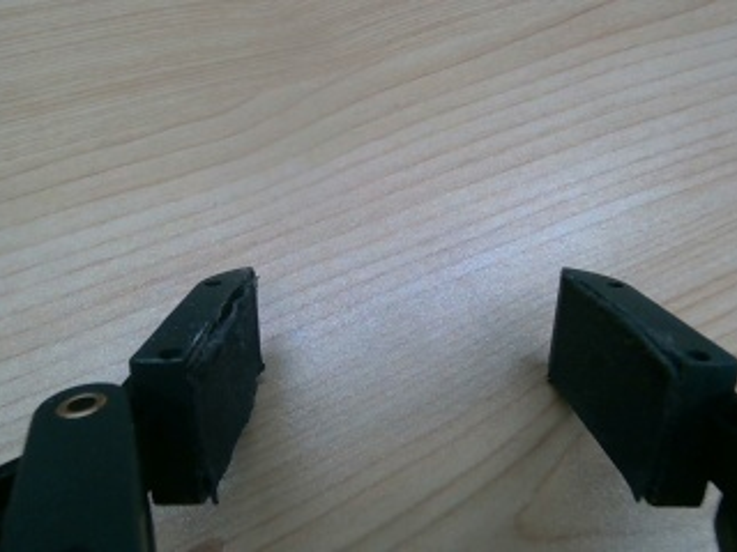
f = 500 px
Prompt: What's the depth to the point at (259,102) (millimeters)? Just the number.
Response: 147

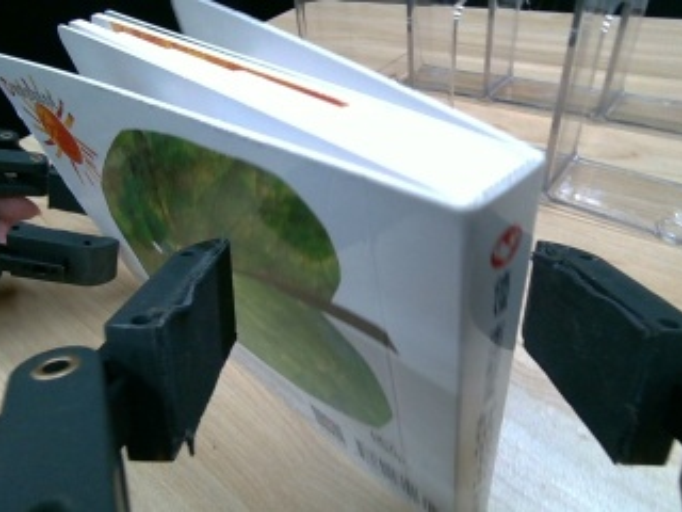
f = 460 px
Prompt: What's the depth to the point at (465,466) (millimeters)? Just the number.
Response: 98

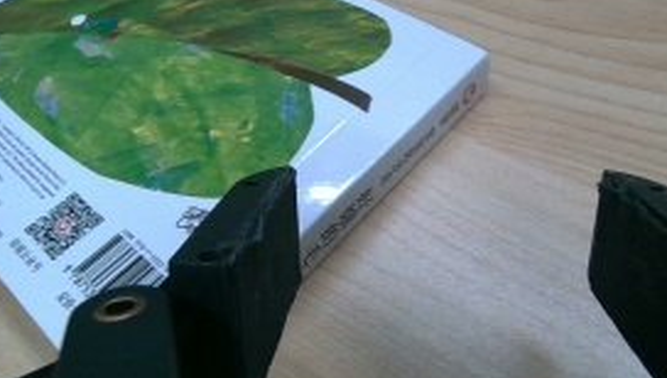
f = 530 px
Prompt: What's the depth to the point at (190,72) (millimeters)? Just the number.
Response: 165

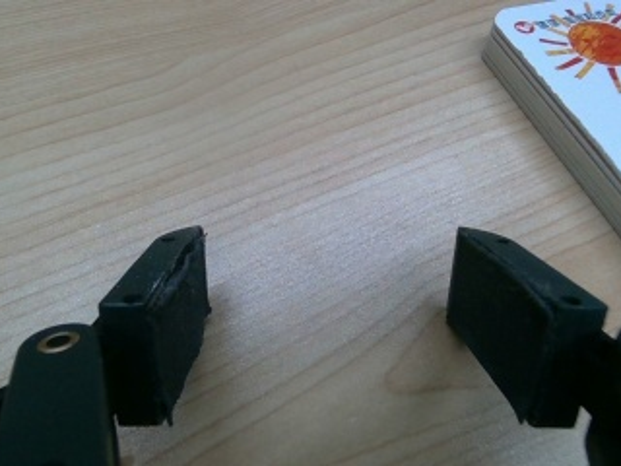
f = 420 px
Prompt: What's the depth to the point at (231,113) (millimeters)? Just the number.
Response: 141

